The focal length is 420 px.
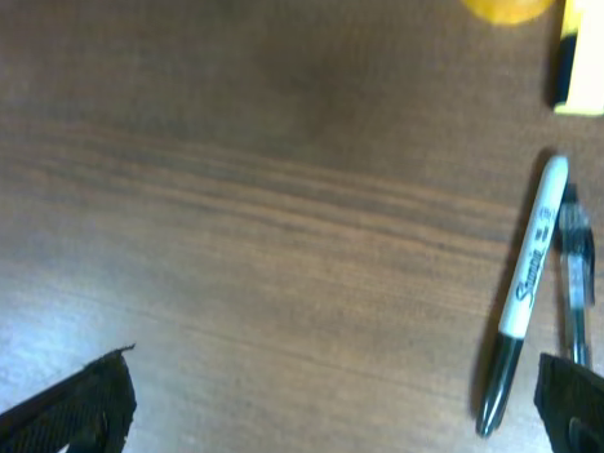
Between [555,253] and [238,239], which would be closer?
[555,253]

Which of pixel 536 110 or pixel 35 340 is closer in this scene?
pixel 536 110

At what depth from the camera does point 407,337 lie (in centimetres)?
21.1

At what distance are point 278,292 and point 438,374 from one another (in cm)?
9.4

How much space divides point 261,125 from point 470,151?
115 mm

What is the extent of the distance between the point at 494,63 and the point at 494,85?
11mm

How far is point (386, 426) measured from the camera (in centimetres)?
21.3

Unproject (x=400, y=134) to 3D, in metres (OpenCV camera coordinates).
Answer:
(0.052, -0.048, 0.216)

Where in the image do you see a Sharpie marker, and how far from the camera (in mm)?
(524, 289), 183 mm

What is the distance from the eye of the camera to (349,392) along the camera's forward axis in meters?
0.219

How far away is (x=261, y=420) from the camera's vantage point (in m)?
0.234

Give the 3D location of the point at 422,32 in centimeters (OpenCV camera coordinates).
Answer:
(6.4, -10.2, 21.4)

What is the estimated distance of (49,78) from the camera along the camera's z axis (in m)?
0.289

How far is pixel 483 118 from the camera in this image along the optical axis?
7.99 inches

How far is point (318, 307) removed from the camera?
226 millimetres

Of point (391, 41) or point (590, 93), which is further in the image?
point (391, 41)

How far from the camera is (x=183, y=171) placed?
10.03 inches

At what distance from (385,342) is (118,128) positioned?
0.677 feet
